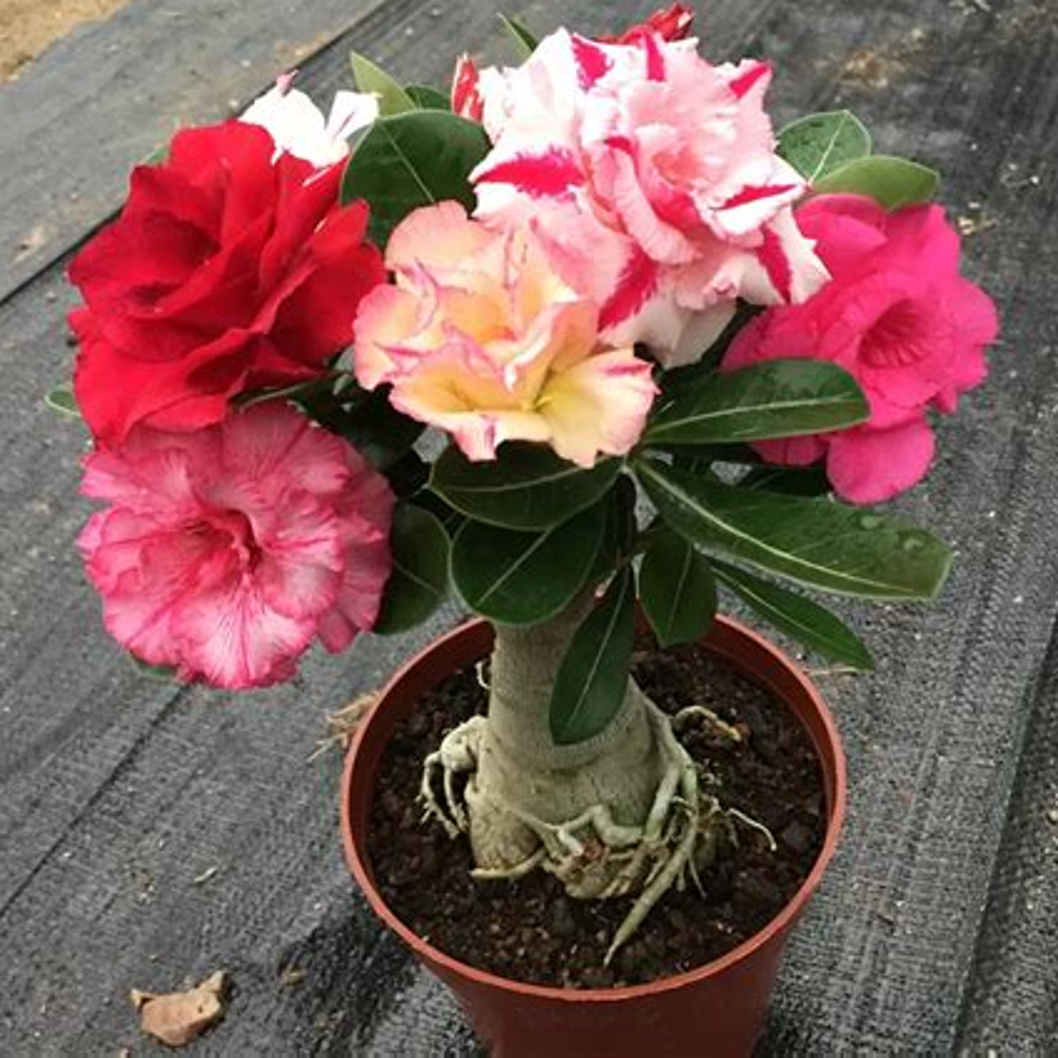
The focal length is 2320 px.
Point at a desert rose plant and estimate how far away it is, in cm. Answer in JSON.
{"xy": [520, 405], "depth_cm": 50.3}
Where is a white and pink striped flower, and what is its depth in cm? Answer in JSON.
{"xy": [647, 183], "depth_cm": 49.6}
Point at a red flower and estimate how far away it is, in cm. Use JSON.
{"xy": [215, 283], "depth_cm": 50.6}
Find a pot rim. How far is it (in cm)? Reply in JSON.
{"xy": [630, 989], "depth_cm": 64.8}
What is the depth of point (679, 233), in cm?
50.2
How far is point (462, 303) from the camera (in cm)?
50.4
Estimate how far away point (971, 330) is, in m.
0.563
